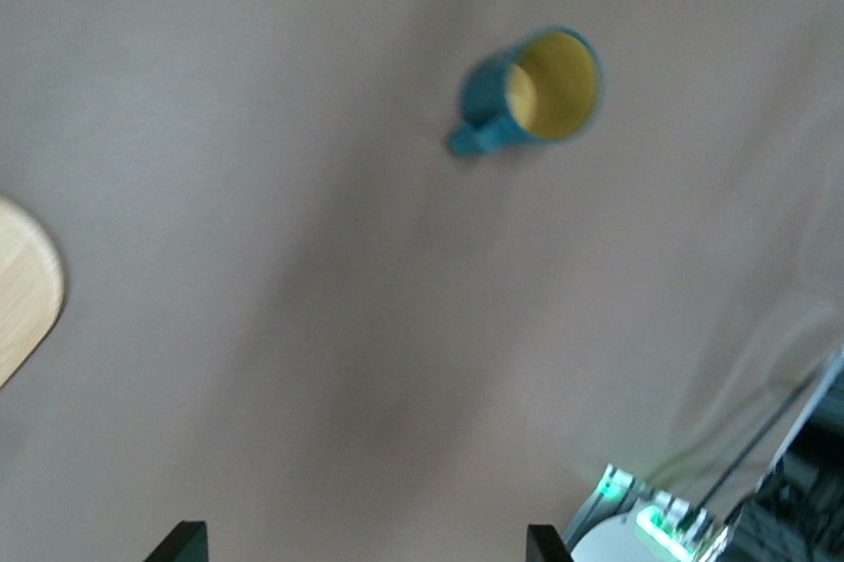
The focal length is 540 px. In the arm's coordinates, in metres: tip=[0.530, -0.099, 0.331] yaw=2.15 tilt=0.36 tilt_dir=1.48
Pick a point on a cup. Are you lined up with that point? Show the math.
Cup: at (532, 93)
Going straight down, the gripper lands at: (281, 293)
Gap right in the image ~ 0.232 m
Gap up in the image ~ 0.161 m
Image right, in the arm's axes = (cos(yaw), sin(yaw)) = (cos(2.15), sin(2.15)) = (-0.547, 0.837)
Image up, in the arm's axes = (-sin(yaw), cos(yaw)) = (-0.837, -0.547)
Move = gap right * image right + gap up * image up = 0.232 * (-0.547, 0.837) + 0.161 * (-0.837, -0.547) = (-0.262, 0.106) m
New position = tip + move = (0.530, -0.099) + (-0.262, 0.106) = (0.268, 0.007) m
Length of the move = sqrt((-0.262)**2 + 0.106**2) = 0.283 m
Lined up (within 0.02 m)? 0.283 >= 0.02, so no
